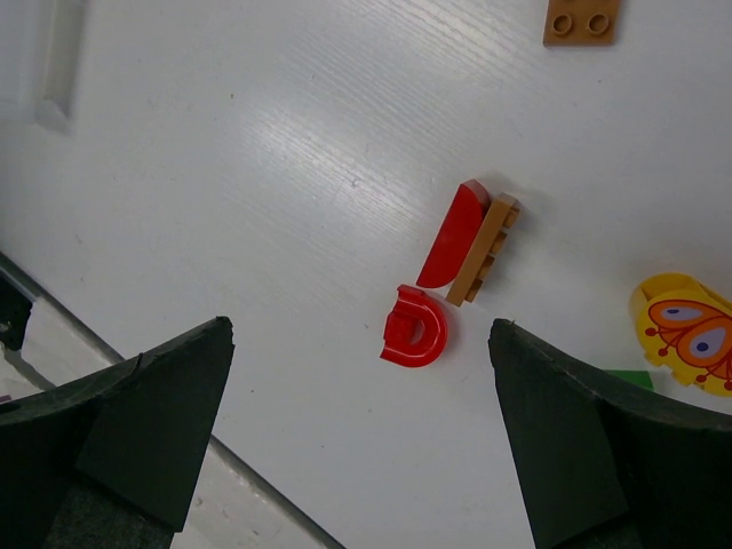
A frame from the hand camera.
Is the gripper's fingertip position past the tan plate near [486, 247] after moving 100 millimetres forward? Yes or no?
Yes
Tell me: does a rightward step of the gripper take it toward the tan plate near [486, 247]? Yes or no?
Yes
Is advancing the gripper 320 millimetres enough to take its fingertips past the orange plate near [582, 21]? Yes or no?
Yes
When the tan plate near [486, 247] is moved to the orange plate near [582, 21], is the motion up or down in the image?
Up
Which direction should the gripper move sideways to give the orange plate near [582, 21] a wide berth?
Left
